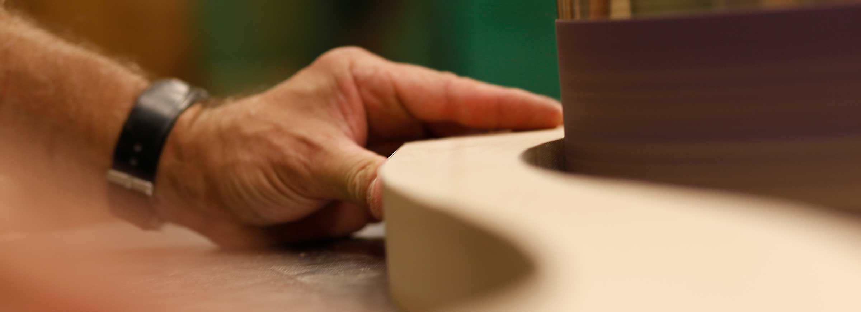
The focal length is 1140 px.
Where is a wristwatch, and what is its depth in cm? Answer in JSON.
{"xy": [146, 150], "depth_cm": 47.8}
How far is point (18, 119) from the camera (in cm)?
49.5
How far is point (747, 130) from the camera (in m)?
0.292
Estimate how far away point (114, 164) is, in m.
0.483
